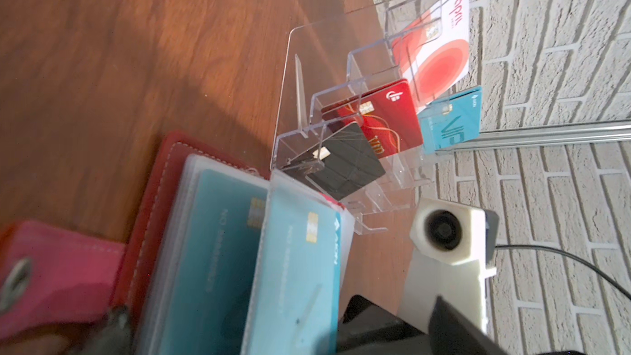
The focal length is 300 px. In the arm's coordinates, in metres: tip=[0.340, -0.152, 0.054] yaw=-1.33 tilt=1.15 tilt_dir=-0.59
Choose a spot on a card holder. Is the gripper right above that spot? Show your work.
Card holder: pixel (157, 224)
Going straight down, the gripper lands at: (278, 320)
Error right in the picture ≈ -0.014 m
Error up in the picture ≈ 0.027 m
Picture right, in the arm's axes = (cos(yaw), sin(yaw)) = (cos(-1.33), sin(-1.33)) = (0.238, -0.971)
Picture up, in the arm's axes = (-sin(yaw), cos(yaw)) = (0.971, 0.238)
Move = error right × picture right + error up × picture up = -0.014 × (0.238, -0.971) + 0.027 × (0.971, 0.238) = (0.023, 0.020) m
Target = tip + move = (0.340, -0.152) + (0.023, 0.020) = (0.363, -0.132) m
Length of the move = √(0.023² + 0.020²) = 0.030 m
Lined up (within 0.02 m)? 0.030 ≥ 0.02, so no
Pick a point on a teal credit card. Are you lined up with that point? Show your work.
Teal credit card: pixel (292, 274)
Going straight down, the gripper lands at: (278, 320)
Error right in the picture ≈ 0.006 m
Error up in the picture ≈ 0.012 m
Picture right, in the arm's axes = (cos(yaw), sin(yaw)) = (cos(-1.33), sin(-1.33)) = (0.238, -0.971)
Picture up, in the arm's axes = (-sin(yaw), cos(yaw)) = (0.971, 0.238)
Move = error right × picture right + error up × picture up = 0.006 × (0.238, -0.971) + 0.012 × (0.971, 0.238) = (0.013, -0.003) m
Target = tip + move = (0.340, -0.152) + (0.013, -0.003) = (0.353, -0.155) m
Length of the move = √(0.013² + (-0.003)²) = 0.013 m
Lined up (within 0.02 m)? 0.013 < 0.02, so yes
